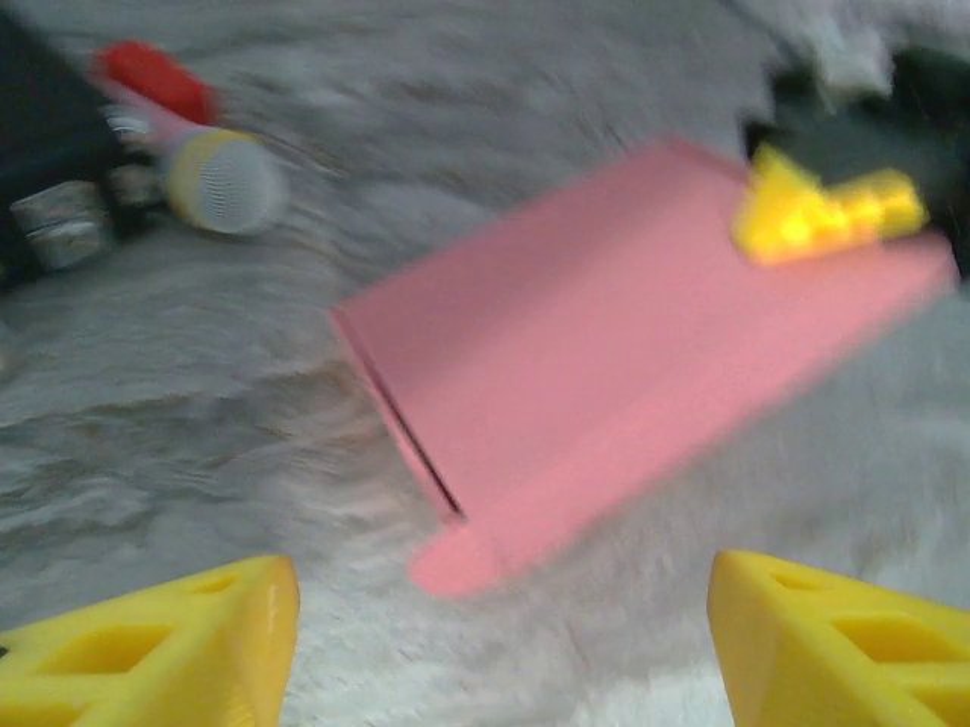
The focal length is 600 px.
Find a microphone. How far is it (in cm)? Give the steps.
Pixel: (228, 188)
Edge pixels: (169, 203), (199, 125)
Size in pixels = √((199 - 169)² + (203 - 125)²) = 84 px
Actual size ≈ 4.1 cm
Distance from the camera = focal length · actual size / size in pixels = 600 · 4.1 / 84 = 29.3 cm
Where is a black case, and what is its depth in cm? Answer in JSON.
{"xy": [68, 200], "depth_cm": 24.9}
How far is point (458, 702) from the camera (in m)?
0.220
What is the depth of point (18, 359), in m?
0.250
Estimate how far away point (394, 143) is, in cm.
38.8
